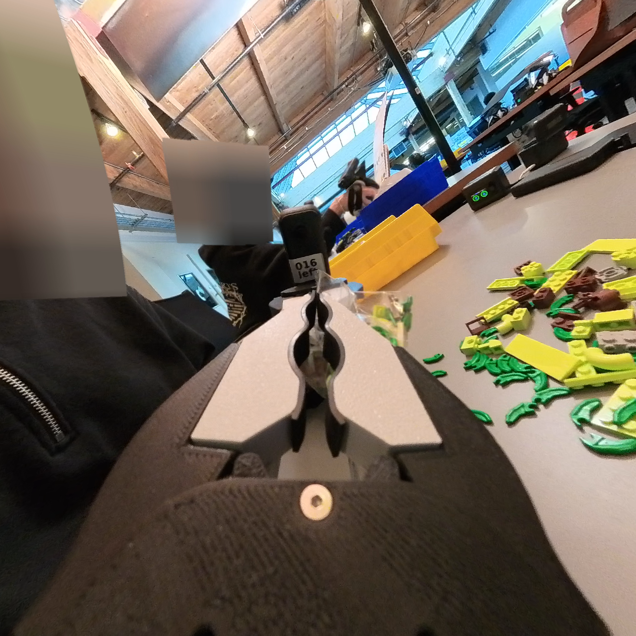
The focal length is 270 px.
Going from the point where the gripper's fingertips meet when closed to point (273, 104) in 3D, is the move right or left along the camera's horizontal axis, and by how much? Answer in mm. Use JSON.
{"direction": "left", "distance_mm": 745}

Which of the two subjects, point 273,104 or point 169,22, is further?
point 273,104

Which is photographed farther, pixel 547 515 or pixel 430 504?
pixel 547 515

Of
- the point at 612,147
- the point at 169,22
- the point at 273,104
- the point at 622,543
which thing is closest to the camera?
the point at 622,543

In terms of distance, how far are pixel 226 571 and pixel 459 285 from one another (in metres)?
0.373

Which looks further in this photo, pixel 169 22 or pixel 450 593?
pixel 169 22

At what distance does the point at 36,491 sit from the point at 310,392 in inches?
9.08

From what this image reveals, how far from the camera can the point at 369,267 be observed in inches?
22.06

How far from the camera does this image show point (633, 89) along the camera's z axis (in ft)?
5.229

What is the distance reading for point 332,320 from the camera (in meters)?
0.109

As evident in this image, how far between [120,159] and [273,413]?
478.6cm

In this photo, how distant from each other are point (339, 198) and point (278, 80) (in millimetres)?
4952

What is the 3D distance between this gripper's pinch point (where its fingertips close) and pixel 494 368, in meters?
0.142

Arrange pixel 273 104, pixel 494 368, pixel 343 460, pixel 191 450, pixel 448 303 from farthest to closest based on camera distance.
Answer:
pixel 273 104
pixel 448 303
pixel 343 460
pixel 494 368
pixel 191 450

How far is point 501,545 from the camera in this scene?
0.045 meters

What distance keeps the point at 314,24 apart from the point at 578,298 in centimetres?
554.4

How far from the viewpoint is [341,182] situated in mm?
888

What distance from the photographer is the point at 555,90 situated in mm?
1636

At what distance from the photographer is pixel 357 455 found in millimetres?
73

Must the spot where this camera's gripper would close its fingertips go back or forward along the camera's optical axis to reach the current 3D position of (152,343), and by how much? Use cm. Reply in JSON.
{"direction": "forward", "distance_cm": 17.9}

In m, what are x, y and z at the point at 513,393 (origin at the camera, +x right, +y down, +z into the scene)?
(0.123, 0.047, 0.168)

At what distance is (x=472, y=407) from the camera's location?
0.584 ft

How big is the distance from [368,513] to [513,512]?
0.029 metres

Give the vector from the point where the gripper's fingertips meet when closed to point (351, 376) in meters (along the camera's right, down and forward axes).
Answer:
(0.010, 0.032, -0.070)

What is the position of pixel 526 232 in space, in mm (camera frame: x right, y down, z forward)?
(277, -114, 354)

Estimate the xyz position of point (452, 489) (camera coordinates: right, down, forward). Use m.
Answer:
(0.028, 0.036, 0.055)

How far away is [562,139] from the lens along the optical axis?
1.854 ft
